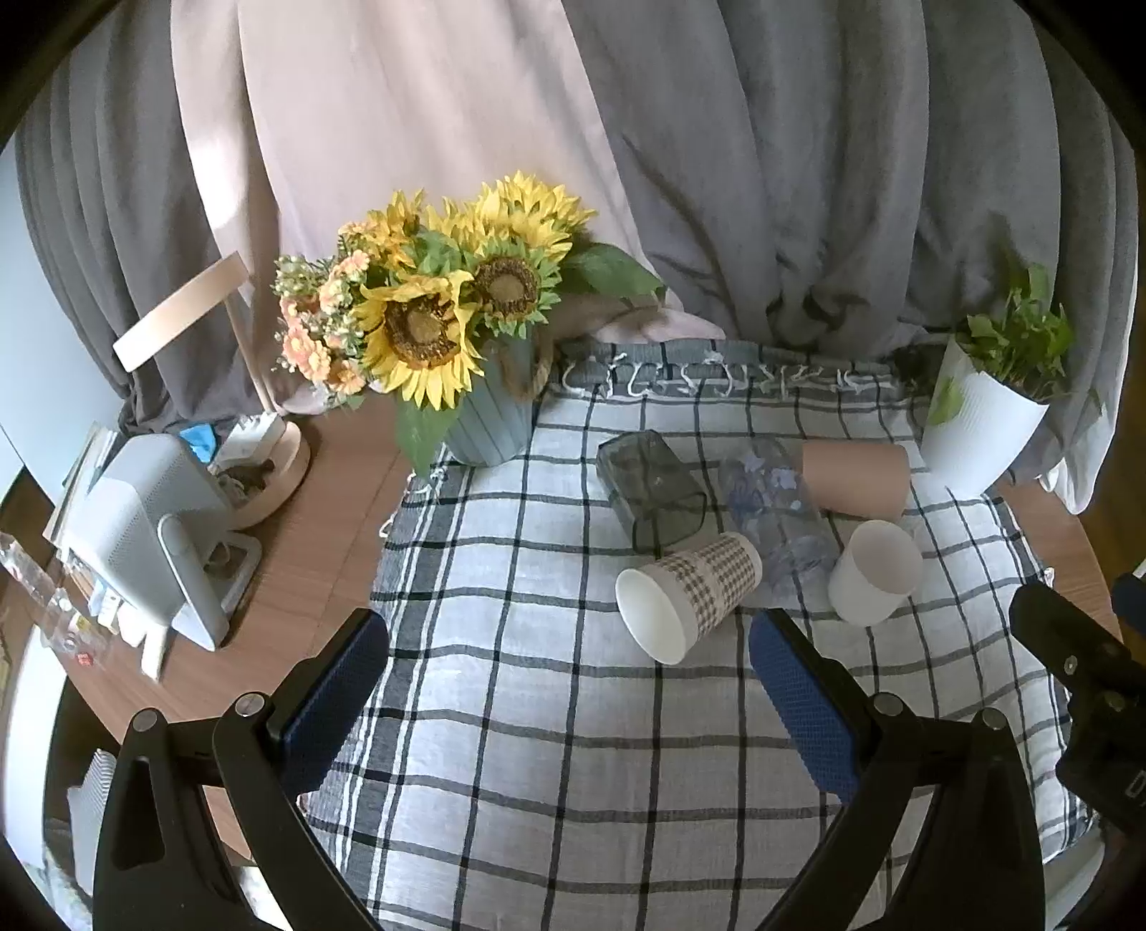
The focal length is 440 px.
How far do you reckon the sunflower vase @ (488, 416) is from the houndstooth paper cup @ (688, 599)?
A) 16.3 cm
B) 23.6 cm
B
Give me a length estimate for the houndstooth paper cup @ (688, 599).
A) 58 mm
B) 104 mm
B
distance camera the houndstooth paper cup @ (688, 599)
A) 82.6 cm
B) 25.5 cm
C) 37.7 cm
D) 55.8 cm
B
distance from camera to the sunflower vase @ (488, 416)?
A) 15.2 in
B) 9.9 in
A
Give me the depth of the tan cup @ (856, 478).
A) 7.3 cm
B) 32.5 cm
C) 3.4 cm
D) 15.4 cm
B
